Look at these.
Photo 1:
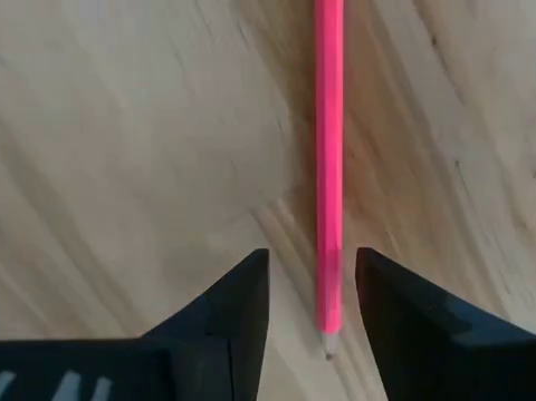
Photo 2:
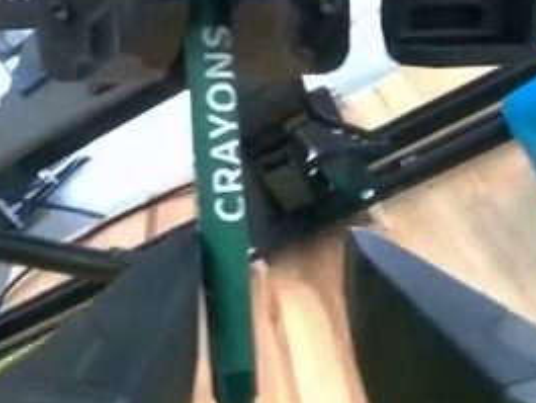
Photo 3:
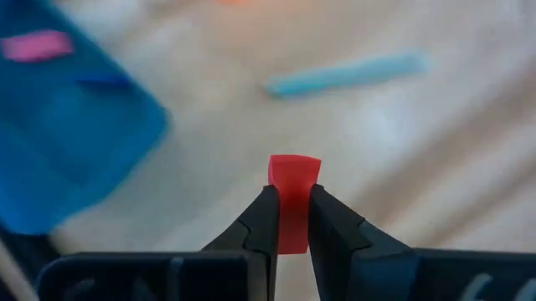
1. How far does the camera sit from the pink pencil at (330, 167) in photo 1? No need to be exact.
4 in
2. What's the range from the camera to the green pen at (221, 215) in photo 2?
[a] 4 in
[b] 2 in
a
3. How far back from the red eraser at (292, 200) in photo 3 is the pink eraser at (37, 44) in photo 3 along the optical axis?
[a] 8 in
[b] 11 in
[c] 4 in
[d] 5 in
d
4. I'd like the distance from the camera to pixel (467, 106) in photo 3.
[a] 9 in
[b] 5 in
a
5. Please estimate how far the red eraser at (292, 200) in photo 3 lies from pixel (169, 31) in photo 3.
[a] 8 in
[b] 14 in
a
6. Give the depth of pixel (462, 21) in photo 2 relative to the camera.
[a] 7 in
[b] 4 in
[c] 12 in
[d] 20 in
a
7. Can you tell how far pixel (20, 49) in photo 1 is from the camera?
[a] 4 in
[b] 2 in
a
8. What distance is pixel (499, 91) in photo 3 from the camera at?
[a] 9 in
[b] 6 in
a
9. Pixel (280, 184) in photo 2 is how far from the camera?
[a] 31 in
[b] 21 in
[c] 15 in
b
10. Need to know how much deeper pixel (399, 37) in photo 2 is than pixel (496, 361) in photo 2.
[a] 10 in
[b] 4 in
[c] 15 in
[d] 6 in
b
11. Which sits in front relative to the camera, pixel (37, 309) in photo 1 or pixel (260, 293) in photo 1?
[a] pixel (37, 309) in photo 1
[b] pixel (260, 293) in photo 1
b
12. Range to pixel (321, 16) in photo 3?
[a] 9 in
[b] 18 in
a
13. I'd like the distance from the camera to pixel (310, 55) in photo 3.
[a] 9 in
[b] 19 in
a
